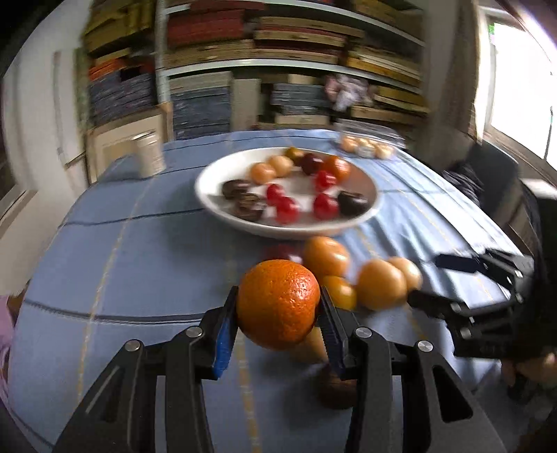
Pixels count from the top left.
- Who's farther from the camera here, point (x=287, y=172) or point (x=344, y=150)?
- point (x=344, y=150)
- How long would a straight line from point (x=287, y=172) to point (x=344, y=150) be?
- 24.4 centimetres
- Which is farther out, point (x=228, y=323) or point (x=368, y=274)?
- point (x=368, y=274)
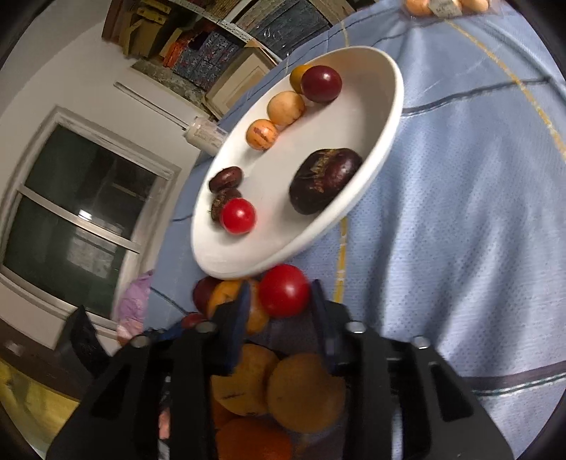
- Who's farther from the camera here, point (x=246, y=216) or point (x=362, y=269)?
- point (x=246, y=216)
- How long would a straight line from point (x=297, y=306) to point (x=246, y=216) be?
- 9.0 centimetres
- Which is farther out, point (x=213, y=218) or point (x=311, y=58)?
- point (x=311, y=58)
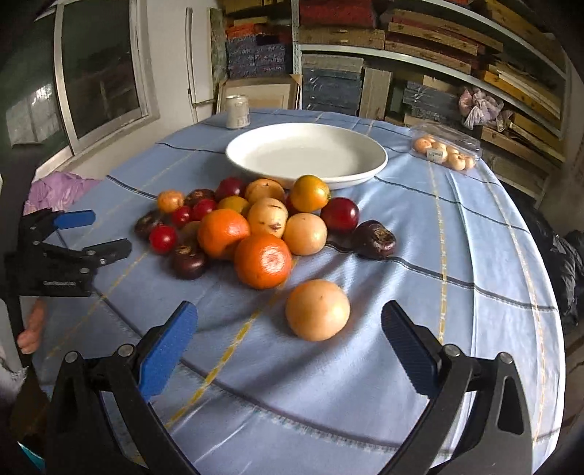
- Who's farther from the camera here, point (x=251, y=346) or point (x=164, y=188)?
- point (x=164, y=188)
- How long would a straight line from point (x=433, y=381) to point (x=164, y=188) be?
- 38.9 centimetres
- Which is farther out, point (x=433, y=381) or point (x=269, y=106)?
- point (x=269, y=106)
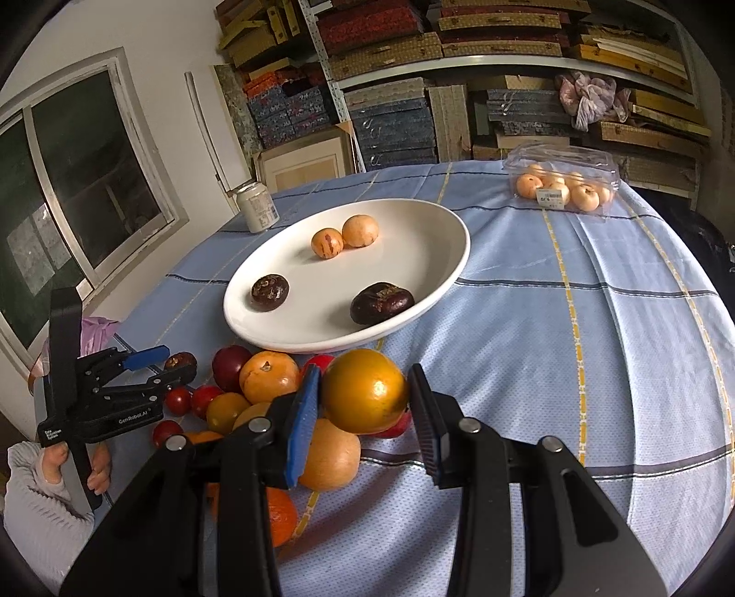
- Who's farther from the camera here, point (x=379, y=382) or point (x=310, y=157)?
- point (x=310, y=157)
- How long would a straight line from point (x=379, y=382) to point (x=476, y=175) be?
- 47.4 centimetres
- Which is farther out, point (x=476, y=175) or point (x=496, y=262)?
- point (x=476, y=175)
